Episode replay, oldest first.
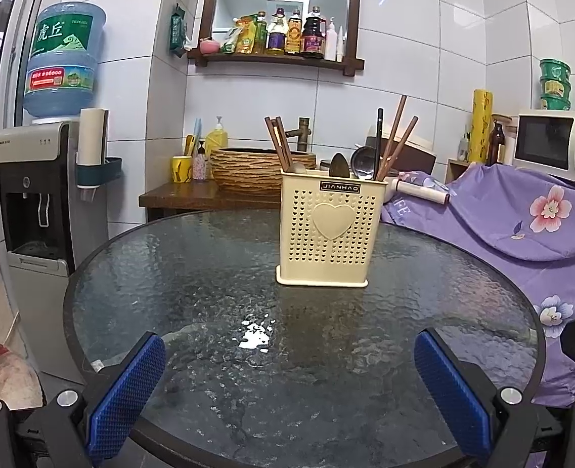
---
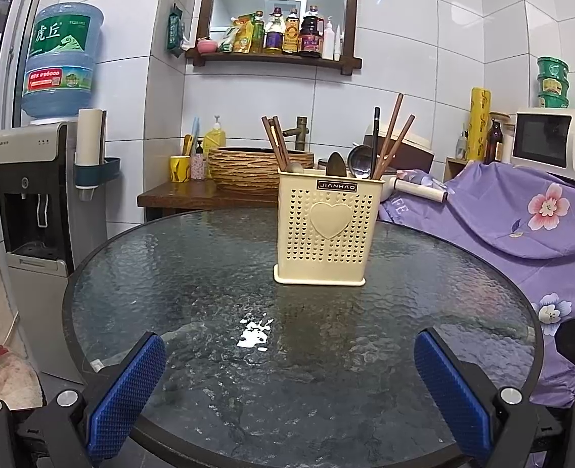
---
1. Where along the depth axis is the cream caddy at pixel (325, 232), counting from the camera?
The cream caddy at pixel (325, 232) sits about 413 millimeters away.
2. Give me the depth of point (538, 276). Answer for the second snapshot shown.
I'd estimate 626 millimeters.
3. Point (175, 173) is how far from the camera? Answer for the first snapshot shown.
The camera is 1192 millimeters from point (175, 173).
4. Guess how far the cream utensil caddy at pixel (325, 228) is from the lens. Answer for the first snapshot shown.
Maybe 408 millimeters.
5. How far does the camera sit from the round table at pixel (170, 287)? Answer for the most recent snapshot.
Approximately 398 millimeters.
